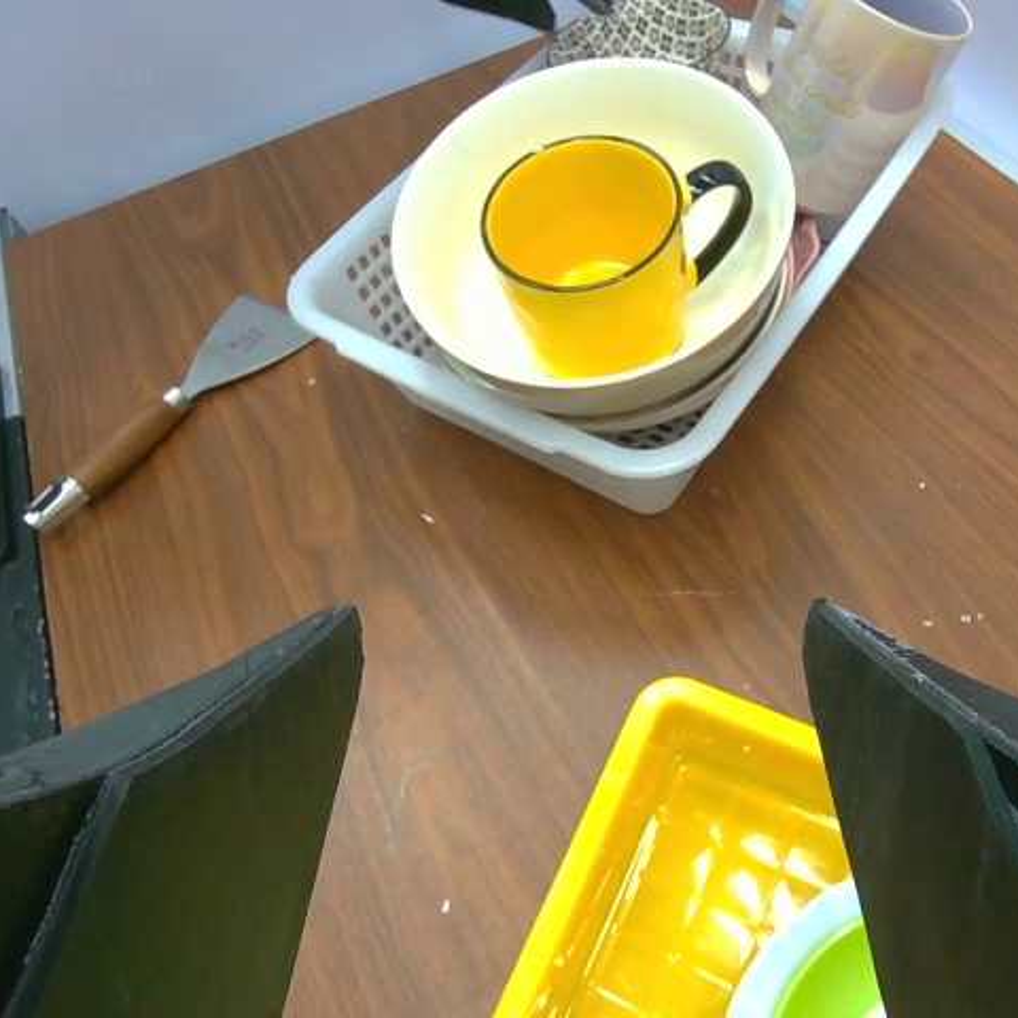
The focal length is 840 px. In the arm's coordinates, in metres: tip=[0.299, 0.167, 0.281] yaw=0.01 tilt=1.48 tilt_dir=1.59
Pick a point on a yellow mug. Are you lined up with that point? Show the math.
Yellow mug: at (582, 221)
Spot straight below the gripper: (652, 901)
Offset right in the image ≈ -0.015 m
Offset up in the image ≈ 0.284 m
Image right, in the arm's axes = (cos(yaw), sin(yaw)) = (cos(0.01), sin(0.01)) = (1.000, 0.010)
Image up, in the arm's axes = (-sin(yaw), cos(yaw)) = (-0.010, 1.000)
Move = offset right · image right + offset up · image up = -0.015 · (1.000, 0.010) + 0.284 · (-0.010, 1.000) = (-0.018, 0.284) m
Target = tip + move = (0.299, 0.167) + (-0.018, 0.284) = (0.281, 0.451) m
Length of the move = √((-0.018)² + 0.284²) = 0.285 m
Lined up (within 0.02 m)? 0.285 ≥ 0.02, so no
